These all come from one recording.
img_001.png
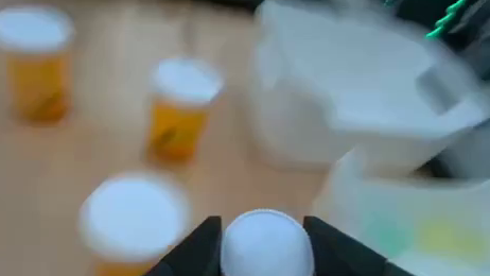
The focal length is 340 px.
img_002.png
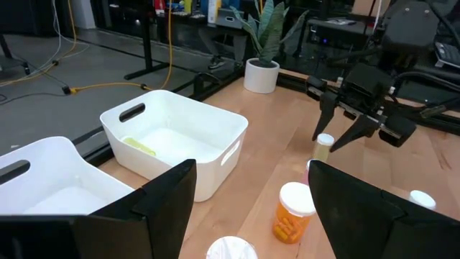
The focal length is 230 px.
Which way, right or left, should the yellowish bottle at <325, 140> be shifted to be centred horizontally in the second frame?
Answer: left
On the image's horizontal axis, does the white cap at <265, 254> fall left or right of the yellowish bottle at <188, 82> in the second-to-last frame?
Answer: right
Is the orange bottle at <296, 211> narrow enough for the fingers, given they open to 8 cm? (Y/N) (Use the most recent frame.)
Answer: Y
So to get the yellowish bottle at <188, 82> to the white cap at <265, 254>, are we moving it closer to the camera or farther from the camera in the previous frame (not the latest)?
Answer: closer
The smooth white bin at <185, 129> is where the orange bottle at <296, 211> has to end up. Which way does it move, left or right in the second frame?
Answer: left
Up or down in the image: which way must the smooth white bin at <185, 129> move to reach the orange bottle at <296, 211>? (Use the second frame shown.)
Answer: down
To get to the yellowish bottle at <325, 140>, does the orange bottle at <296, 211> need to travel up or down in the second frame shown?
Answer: up
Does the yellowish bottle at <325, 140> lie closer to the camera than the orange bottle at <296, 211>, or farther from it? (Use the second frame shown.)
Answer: farther
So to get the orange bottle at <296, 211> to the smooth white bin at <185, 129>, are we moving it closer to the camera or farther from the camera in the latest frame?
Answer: farther
